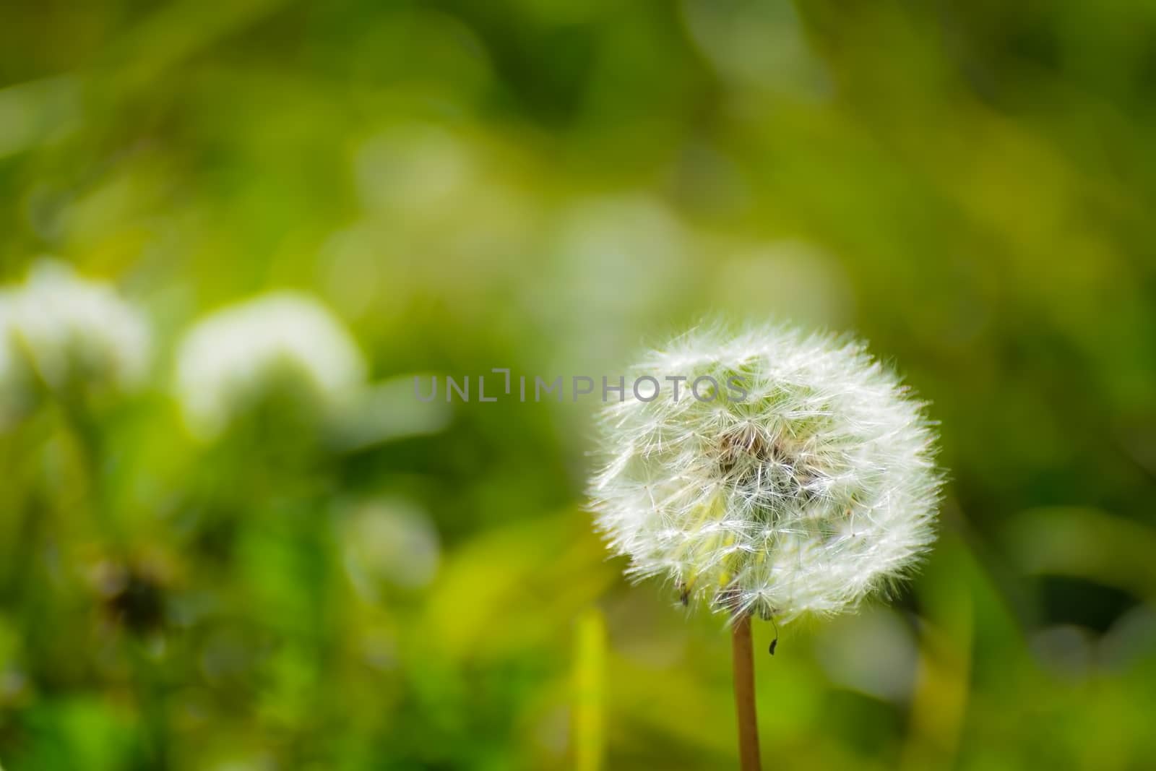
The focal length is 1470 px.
narrower than 3.1 centimeters, the dandelion seed @ (769,476)? (yes/no)
No.
